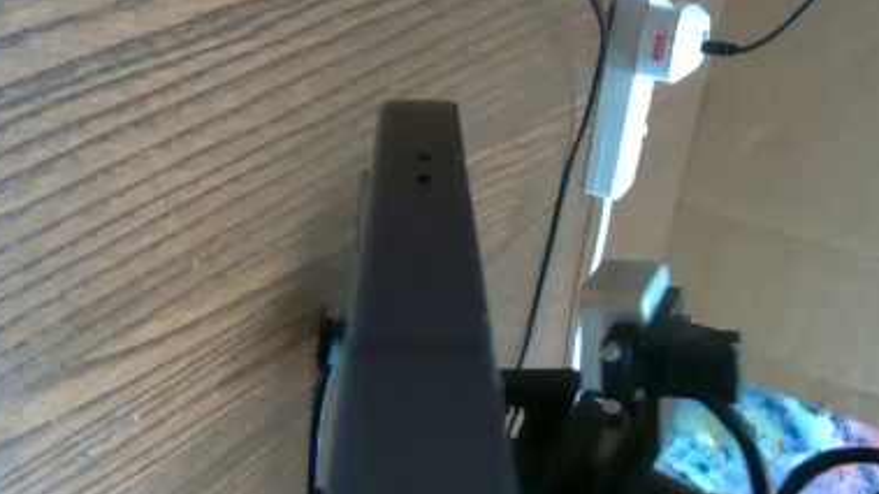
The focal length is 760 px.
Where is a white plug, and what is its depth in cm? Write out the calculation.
Position in the image: (657, 33)
Opposite edges: (608, 49), (700, 65)
Span in the image = sqrt((700 - 608)**2 + (65 - 49)**2) = 93 px
Actual span ~ 6.4 cm
Depth = focal length * actual span / span in the image = 760 * 6.4 / 93 = 52.3 cm
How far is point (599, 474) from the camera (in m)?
0.253
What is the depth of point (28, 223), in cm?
18.8
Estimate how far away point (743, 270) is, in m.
0.943
